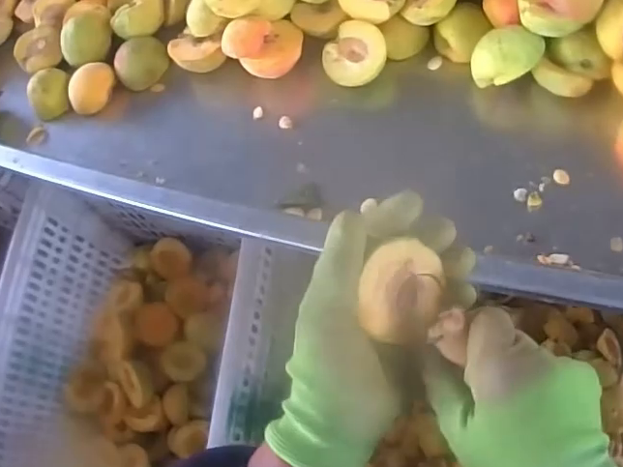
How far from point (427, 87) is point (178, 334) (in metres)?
0.499

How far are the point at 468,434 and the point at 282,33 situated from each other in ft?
1.308

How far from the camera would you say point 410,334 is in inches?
12.54

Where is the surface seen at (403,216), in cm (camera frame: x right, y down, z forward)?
(5.1, -0.9, 32.6)

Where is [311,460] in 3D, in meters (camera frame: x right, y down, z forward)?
(-0.001, 0.120, 0.297)

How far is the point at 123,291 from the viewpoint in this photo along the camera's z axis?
84.4 cm

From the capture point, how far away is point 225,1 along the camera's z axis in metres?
0.506

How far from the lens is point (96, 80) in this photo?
0.598 meters

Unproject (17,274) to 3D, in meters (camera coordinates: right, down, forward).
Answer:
(-0.391, 0.065, 0.723)

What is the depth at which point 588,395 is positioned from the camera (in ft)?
0.914

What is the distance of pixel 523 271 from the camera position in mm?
394

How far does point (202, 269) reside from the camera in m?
0.863

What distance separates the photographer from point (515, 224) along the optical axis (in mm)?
453

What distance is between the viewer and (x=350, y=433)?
30.1cm
